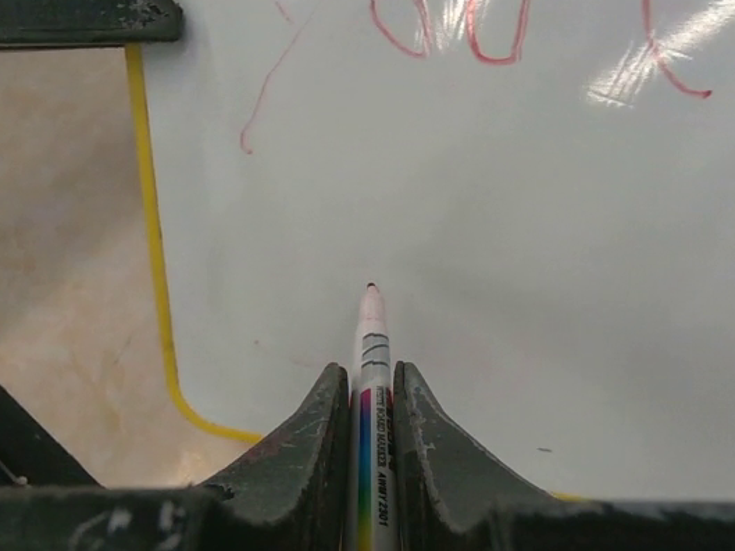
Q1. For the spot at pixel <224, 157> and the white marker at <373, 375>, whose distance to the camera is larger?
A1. spot at pixel <224, 157>

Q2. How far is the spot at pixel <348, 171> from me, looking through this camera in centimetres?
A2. 22.3

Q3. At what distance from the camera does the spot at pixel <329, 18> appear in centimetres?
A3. 20.4

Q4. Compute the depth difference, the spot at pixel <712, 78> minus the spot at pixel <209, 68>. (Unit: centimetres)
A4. -4.3

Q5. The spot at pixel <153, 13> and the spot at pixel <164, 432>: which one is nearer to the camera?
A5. spot at pixel <153, 13>

